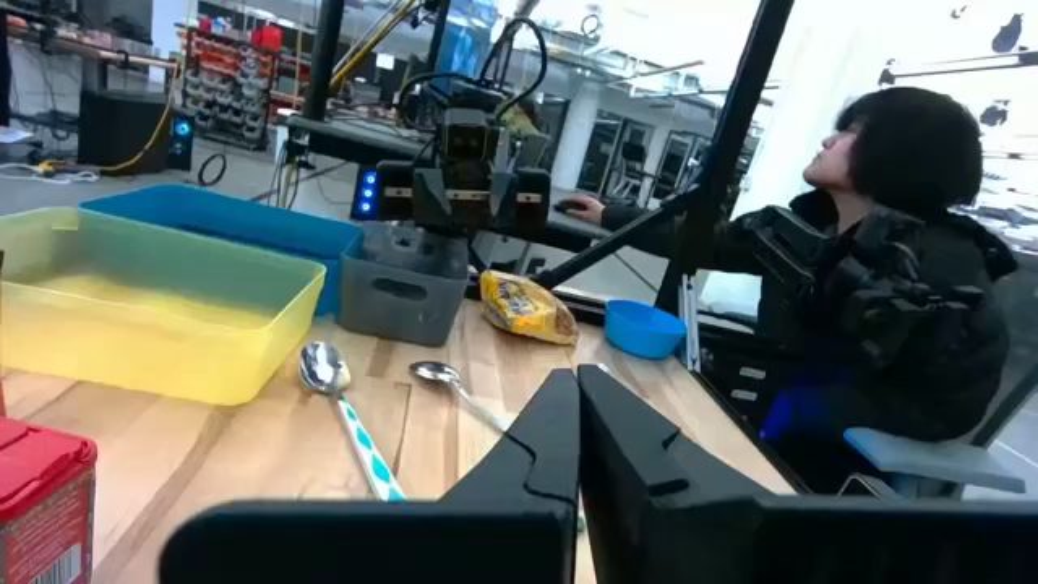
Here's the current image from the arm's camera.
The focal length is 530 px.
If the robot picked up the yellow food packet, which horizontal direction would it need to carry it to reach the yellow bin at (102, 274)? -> left
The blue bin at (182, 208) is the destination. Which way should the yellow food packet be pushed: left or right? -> left
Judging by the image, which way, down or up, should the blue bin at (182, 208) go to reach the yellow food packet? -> down
